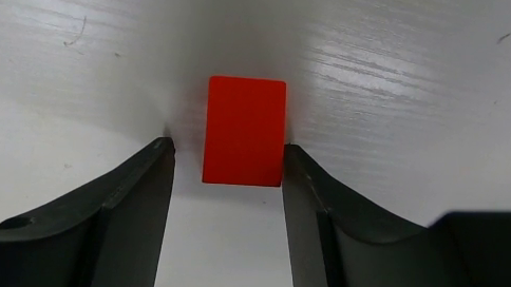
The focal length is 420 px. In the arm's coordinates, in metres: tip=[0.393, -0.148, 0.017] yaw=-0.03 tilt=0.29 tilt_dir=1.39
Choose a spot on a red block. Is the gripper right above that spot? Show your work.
Red block: pixel (247, 107)
Going straight down, the gripper lands at: (224, 149)
Error right in the picture ≈ 0.007 m
Error up in the picture ≈ 0.020 m
Picture right, in the arm's axes = (cos(yaw), sin(yaw)) = (cos(-0.03), sin(-0.03)) = (1.000, -0.030)
Picture up, in the arm's axes = (-sin(yaw), cos(yaw)) = (0.030, 1.000)
Move = error right × picture right + error up × picture up = 0.007 × (1.000, -0.030) + 0.020 × (0.030, 1.000) = (0.008, 0.020) m
New position = tip + move = (0.393, -0.148) + (0.008, 0.020) = (0.401, -0.128) m
Length of the move = √(0.008² + 0.020²) = 0.022 m
Lined up (within 0.02 m)? 0.022 ≥ 0.02, so no
